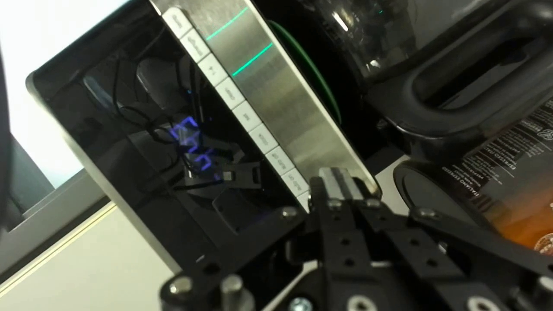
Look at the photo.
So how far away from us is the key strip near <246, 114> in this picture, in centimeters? 18.5 centimeters
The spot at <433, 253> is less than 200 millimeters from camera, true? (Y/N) Y
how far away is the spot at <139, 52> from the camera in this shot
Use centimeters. 18.3 centimeters
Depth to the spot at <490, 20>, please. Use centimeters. 20.9 centimeters
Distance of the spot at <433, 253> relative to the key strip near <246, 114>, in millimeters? 124 millimeters
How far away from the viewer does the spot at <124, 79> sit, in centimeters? 18.5 centimeters
